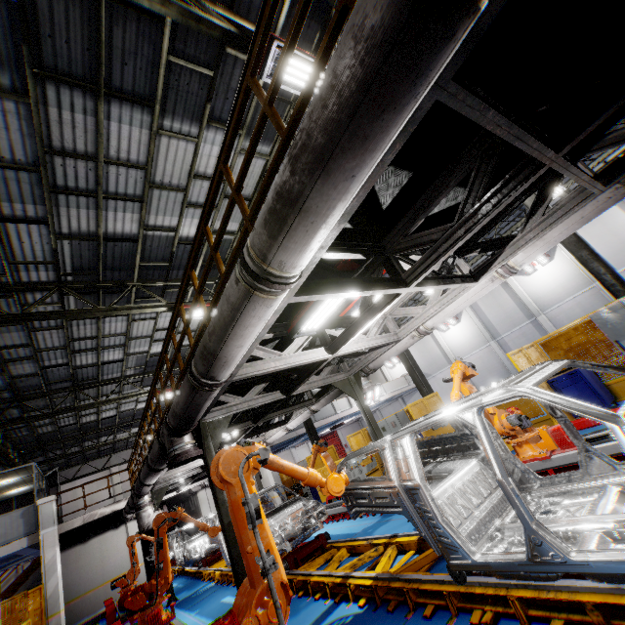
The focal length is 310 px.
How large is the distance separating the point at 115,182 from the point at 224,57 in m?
3.65

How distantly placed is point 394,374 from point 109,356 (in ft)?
91.9

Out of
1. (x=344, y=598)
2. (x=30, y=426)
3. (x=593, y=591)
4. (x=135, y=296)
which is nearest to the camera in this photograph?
(x=593, y=591)

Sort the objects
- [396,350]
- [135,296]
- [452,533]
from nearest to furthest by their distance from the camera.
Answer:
[452,533] < [396,350] < [135,296]

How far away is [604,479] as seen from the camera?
11.5 feet

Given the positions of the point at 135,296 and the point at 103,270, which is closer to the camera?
the point at 103,270

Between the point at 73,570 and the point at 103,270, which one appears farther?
the point at 73,570

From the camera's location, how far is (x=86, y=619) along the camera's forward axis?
15.1m

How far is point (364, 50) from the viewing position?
1.36 meters

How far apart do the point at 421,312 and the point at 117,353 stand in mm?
12863

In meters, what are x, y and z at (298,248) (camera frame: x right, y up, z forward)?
(-0.10, 0.44, 2.16)

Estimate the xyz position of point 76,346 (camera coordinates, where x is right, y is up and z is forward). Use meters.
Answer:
(-8.96, -1.28, 11.87)

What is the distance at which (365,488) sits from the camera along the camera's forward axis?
13.1 feet

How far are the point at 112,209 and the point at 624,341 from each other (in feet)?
42.4

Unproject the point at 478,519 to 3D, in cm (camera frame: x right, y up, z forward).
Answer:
(196, -244, 370)

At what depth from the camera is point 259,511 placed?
2.85 m

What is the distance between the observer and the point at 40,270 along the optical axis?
842 centimetres

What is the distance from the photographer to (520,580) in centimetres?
278

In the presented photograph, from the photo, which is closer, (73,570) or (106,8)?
(106,8)

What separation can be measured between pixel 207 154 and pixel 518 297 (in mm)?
24956

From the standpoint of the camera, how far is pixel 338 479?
143 inches

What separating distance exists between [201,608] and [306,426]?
36.2ft

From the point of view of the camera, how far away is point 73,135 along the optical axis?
20.2 ft
